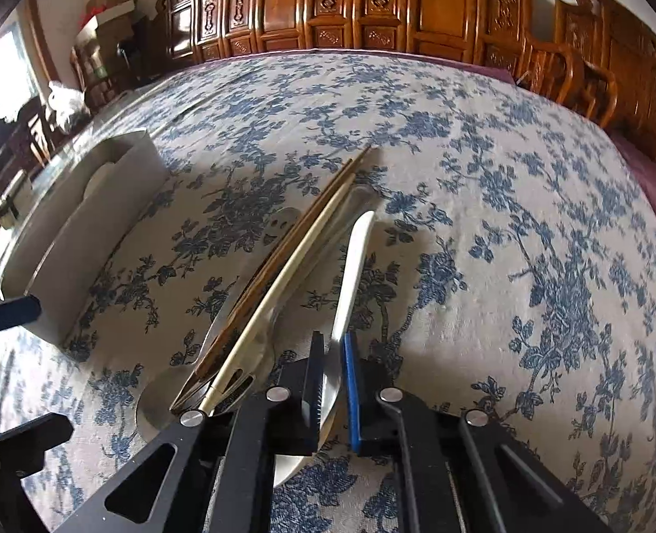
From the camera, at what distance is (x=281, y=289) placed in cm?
13.6

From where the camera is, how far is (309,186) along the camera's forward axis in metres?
0.19

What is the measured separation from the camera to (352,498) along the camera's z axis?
0.286 ft

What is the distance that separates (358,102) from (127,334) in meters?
0.31

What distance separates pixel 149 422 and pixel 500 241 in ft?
0.77

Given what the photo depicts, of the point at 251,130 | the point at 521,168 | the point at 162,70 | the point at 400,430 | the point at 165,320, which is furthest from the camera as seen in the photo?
the point at 162,70

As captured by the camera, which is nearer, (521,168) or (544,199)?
(544,199)

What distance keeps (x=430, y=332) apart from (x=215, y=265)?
13.0 cm

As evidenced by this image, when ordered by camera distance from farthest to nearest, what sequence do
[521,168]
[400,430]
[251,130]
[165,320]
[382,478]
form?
1. [251,130]
2. [521,168]
3. [165,320]
4. [382,478]
5. [400,430]

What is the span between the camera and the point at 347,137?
0.23 meters

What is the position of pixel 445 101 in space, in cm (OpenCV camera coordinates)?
(14.3, -20.4, 27.3)

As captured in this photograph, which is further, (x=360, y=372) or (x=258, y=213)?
(x=258, y=213)

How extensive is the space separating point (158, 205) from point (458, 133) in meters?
0.29

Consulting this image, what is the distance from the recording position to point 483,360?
115 mm

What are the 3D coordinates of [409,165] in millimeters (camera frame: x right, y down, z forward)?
(63, -79, 200)

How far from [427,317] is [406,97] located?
27.8cm

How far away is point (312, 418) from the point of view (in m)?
0.07

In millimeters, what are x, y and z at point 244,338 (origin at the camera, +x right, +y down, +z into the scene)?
(-38, 33, 119)

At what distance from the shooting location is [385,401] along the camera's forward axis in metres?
0.07

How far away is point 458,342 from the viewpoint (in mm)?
122

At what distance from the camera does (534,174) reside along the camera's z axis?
0.623 feet

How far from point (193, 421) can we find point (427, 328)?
111mm
